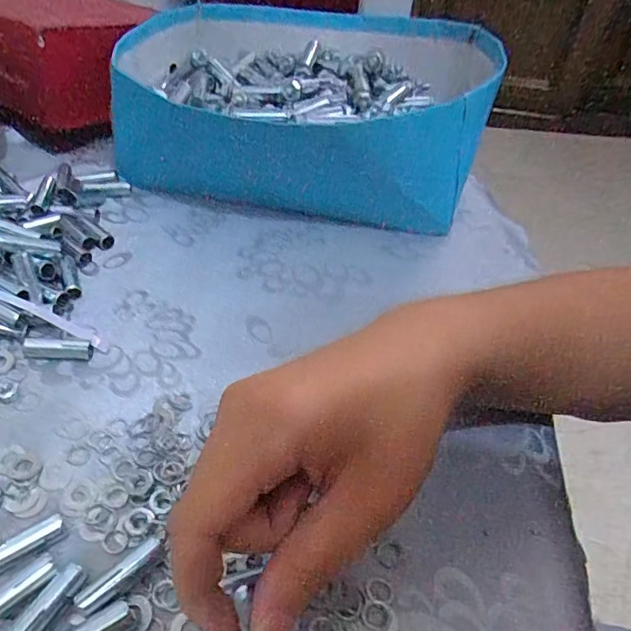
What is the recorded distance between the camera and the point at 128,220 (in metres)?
0.415

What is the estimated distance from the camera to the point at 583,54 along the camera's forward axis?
41.1 cm

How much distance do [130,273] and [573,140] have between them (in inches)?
13.82

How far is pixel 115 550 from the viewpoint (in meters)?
0.218

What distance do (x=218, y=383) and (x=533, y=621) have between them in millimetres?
183

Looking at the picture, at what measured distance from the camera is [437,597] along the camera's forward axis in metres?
0.218

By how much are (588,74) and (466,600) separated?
0.372 meters

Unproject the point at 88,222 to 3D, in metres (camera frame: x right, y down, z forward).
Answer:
(-0.175, -0.071, 0.396)

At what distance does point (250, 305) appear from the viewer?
0.347 m

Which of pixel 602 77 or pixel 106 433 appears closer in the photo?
pixel 106 433

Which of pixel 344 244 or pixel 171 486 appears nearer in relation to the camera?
pixel 171 486

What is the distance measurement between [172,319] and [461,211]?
25.2 centimetres

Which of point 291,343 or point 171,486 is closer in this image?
point 171,486

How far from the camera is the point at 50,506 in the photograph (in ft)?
0.752

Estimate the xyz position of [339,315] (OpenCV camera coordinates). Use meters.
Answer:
(0.014, 0.001, 0.349)

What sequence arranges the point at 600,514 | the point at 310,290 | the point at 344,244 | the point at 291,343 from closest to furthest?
the point at 291,343, the point at 310,290, the point at 344,244, the point at 600,514

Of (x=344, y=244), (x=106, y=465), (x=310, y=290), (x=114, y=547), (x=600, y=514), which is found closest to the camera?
(x=114, y=547)

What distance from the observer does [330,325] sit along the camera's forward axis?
0.340 metres

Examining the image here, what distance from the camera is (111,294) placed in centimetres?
34.6

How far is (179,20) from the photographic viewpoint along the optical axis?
514 millimetres

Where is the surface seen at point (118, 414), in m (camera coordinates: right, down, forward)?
(-0.106, 0.053, 0.272)

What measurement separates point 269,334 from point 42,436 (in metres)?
0.143

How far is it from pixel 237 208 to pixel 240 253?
0.196 ft
